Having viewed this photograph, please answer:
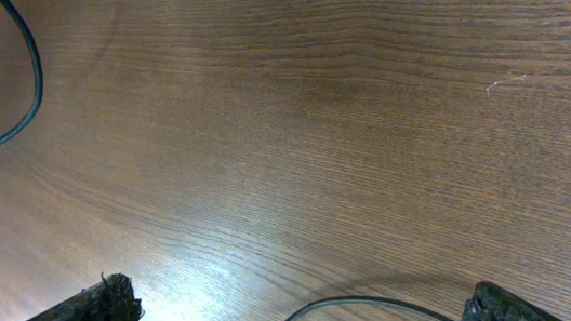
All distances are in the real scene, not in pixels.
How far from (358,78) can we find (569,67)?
113 mm

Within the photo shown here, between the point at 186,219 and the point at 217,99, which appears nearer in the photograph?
the point at 217,99

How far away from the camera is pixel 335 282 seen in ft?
0.786

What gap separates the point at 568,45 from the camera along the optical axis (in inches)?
6.50

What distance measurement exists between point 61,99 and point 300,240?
0.404 metres

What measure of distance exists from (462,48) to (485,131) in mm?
49

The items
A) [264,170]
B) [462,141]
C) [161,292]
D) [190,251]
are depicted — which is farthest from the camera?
[161,292]

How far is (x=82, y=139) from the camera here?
17.59 inches

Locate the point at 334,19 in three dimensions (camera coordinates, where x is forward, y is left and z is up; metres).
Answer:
(0.242, -0.034, 0.097)

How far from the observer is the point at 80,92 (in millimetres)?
450

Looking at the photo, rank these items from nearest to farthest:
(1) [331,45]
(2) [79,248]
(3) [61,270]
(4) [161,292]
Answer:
(1) [331,45] < (4) [161,292] < (2) [79,248] < (3) [61,270]

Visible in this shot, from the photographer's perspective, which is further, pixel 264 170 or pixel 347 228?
pixel 264 170

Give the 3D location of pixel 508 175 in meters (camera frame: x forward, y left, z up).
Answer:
(0.179, -0.119, -0.008)

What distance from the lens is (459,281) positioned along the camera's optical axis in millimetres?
193

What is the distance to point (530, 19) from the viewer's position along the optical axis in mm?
174

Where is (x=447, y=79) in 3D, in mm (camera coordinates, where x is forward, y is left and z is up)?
(198, -94, 47)

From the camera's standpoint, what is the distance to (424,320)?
8.04 inches

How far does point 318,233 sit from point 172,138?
0.584ft

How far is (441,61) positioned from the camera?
7.87 inches

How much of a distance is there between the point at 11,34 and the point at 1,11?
0.057m

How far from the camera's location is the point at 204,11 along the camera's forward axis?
31.8 cm

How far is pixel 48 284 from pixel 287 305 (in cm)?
41.7

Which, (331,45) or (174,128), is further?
(174,128)
